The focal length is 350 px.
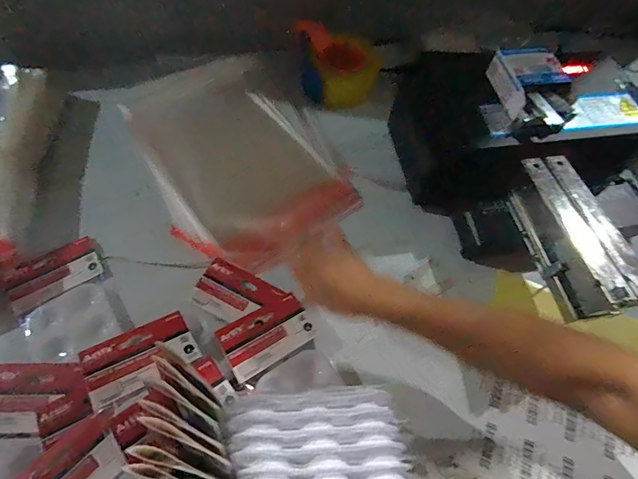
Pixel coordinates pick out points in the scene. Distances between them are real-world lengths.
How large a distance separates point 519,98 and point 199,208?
0.424m

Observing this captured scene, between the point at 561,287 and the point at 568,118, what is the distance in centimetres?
19.9

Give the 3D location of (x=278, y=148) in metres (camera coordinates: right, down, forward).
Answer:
(-0.063, -0.142, 0.545)

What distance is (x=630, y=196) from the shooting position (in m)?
0.472

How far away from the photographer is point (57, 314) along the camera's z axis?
15.84 inches

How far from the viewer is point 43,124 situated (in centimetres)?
50.0

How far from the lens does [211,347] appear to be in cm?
37.3

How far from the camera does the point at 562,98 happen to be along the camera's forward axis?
0.404m

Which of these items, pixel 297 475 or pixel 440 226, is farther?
pixel 440 226

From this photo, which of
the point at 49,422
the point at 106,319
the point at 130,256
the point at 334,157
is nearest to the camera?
the point at 49,422

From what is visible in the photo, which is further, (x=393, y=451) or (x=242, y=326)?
(x=242, y=326)

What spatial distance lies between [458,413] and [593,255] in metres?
0.215

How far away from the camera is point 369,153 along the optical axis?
0.529m

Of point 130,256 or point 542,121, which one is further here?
point 130,256

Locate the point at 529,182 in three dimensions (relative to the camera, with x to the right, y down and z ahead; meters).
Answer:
(0.248, -0.067, 0.410)

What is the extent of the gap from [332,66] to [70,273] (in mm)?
491

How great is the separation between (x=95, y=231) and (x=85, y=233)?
0.012 m

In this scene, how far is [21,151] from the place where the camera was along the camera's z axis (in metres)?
0.466

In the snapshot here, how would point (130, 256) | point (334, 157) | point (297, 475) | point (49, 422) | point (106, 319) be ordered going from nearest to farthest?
point (297, 475), point (49, 422), point (106, 319), point (130, 256), point (334, 157)

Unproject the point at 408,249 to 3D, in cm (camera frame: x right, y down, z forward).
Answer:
(12.2, 1.4, 47.3)

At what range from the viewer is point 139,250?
45.0 cm

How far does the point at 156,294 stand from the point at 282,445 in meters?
0.254

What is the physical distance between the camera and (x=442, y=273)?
45.3 cm
